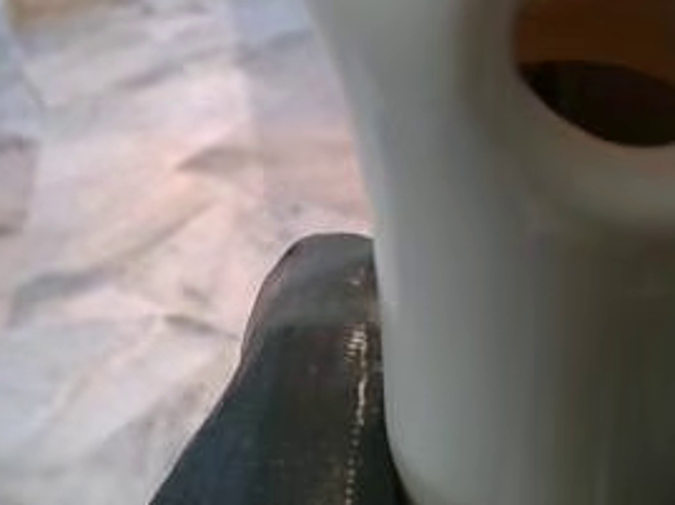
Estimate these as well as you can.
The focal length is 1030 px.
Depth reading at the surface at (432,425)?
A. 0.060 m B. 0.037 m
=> A.
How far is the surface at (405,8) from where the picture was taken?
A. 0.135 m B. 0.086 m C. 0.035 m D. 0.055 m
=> D.
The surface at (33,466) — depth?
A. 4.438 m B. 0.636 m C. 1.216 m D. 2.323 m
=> C.
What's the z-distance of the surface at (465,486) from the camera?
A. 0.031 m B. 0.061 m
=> B.
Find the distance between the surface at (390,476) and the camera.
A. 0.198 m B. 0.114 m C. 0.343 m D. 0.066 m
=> D.
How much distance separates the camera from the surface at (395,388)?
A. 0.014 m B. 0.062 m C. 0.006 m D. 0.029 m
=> B.
